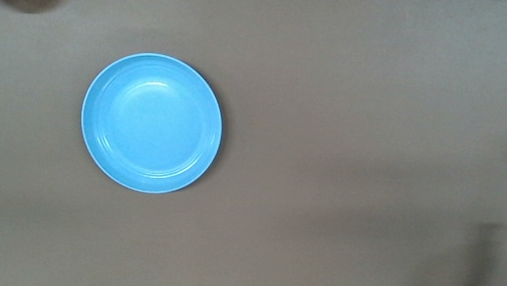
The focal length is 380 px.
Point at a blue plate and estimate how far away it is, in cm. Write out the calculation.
Location: (151, 123)
Endpoints: (81, 122), (221, 122)
Apparent span = 221 - 81 = 140 px
True span ≈ 19.7 cm
Depth = focal length · true span / apparent span = 380 · 19.7 / 140 = 53.5 cm
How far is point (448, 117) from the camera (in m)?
0.554
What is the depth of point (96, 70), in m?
0.540
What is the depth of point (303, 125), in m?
0.556
